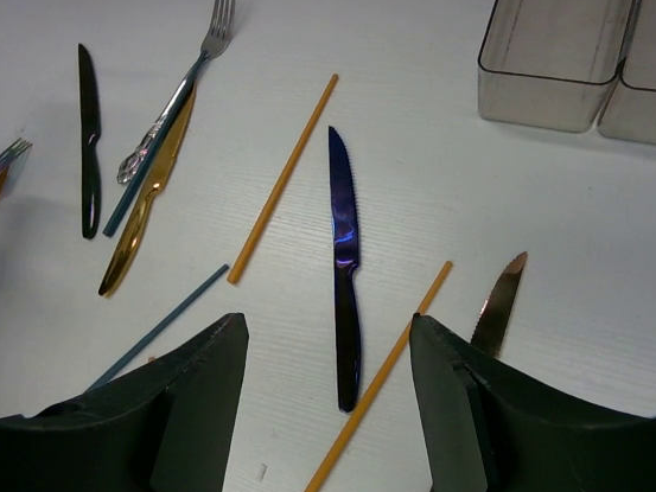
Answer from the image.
Please tell me the depth of the blue knife near (342, 249) as seen from the camera. Measure in millimetres. Reply in plain English. From where the picture was taken, the blue knife near (342, 249) is about 341 millimetres away.
Tell me how far into the scene the black knife near (89, 135) sits, measured from the camera. Measure in millimetres. Reply in plain English. The scene depth at the black knife near (89, 135) is 441 millimetres.
Is the copper knife near (500, 302) further away from the camera than pixel (121, 282)? no
pixel (123, 51) further than 700 millimetres from cam no
How much deeper does pixel (25, 209) sit in the image than pixel (191, 382), in millimetres? Reply in plain English. Pixel (25, 209) is farther from the camera than pixel (191, 382) by 353 millimetres.
